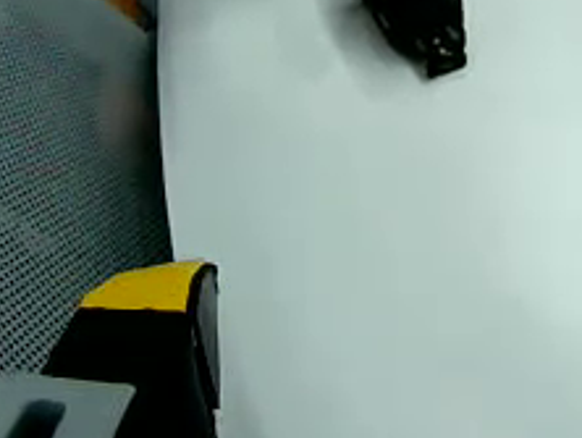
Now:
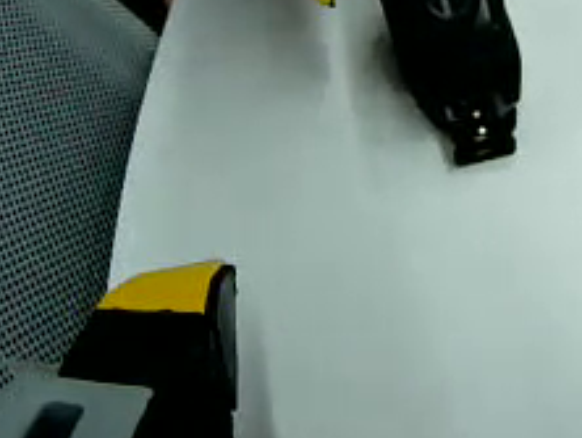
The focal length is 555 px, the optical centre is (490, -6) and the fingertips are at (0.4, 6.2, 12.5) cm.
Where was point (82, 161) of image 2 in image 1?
[114, 146]
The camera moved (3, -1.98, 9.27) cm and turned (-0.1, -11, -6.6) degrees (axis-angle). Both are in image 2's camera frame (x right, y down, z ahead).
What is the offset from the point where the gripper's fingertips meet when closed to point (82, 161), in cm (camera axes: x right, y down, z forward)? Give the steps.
Same point in image 1: (114, 146)
Lens distortion: too large to triangulate
Depth ≈ 22.4 cm
Right of the camera ≈ -21.4 cm
Down from the camera ≈ 8.8 cm
From the fingertips = (right, down, depth) − fingertips = (-21.4, 8.8, 22.4) − (0.4, 6.2, 12.5) = (-21.8, 2.6, 9.9) cm
If I closed now, would that point be between the fingertips? no
